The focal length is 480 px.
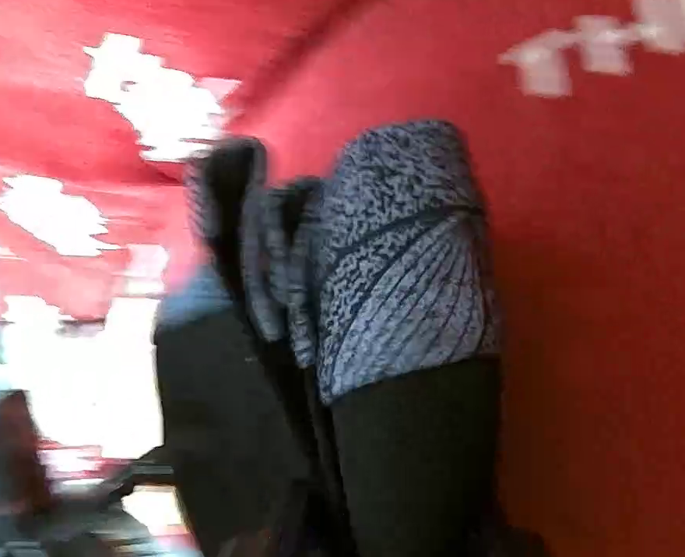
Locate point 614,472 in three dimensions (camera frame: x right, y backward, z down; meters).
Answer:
(0.084, -0.121, 0.057)

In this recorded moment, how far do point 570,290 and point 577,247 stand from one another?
15mm

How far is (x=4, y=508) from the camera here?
211 millimetres

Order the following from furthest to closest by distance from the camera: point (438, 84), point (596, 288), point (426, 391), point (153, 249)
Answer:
1. point (153, 249)
2. point (438, 84)
3. point (596, 288)
4. point (426, 391)

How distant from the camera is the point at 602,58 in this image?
0.456 ft

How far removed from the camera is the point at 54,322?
1221 mm

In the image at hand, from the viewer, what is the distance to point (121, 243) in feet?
2.158

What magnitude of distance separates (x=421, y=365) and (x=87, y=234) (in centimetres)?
65.5

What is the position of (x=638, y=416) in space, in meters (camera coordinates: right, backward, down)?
(0.088, -0.117, 0.038)

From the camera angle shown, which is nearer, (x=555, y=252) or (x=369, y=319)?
(x=369, y=319)

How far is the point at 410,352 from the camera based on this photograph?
4.20 inches

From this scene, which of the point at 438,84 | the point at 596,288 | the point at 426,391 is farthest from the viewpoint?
the point at 438,84

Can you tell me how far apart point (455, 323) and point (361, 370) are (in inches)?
0.95

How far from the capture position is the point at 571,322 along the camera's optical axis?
0.467ft

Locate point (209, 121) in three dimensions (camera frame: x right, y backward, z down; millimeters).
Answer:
(-112, -378, -135)

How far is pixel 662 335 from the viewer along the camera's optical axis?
0.115 meters

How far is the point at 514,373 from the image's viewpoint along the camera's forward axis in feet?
0.525

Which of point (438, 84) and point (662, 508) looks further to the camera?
point (438, 84)

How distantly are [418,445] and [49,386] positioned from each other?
1.488 meters

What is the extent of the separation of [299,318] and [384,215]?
0.035 m

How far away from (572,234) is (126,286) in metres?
0.838

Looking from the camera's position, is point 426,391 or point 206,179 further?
point 206,179

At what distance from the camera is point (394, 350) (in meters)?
0.108
